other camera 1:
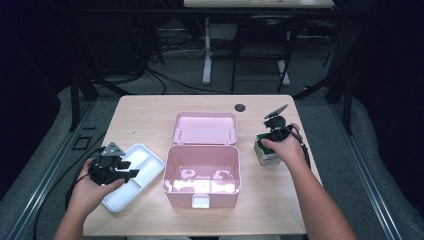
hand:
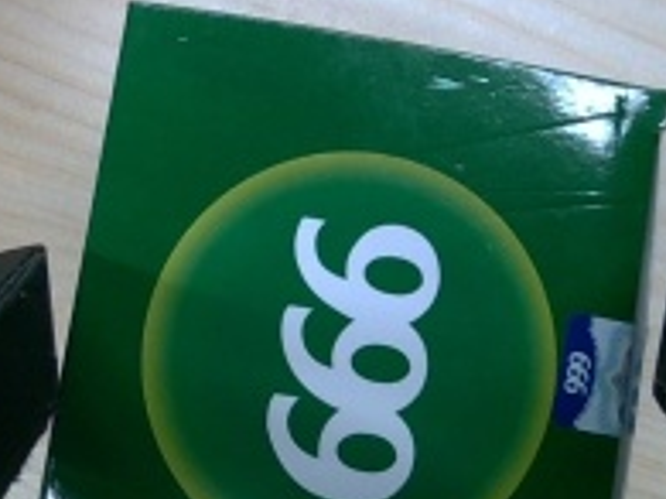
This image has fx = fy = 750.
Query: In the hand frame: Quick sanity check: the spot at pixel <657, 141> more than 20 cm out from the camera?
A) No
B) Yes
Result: A
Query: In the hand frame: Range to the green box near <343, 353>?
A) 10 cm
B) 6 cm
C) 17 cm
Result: A
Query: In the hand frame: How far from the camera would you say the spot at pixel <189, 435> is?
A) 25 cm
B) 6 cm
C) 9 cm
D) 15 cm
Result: C
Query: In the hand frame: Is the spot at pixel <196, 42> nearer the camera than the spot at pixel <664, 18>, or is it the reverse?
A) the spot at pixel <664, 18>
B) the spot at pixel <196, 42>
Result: B
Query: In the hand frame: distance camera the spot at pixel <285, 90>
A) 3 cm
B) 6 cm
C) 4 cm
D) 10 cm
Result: D
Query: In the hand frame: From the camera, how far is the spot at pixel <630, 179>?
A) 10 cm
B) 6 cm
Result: A
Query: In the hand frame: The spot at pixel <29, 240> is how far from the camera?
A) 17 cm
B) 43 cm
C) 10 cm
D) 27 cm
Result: A
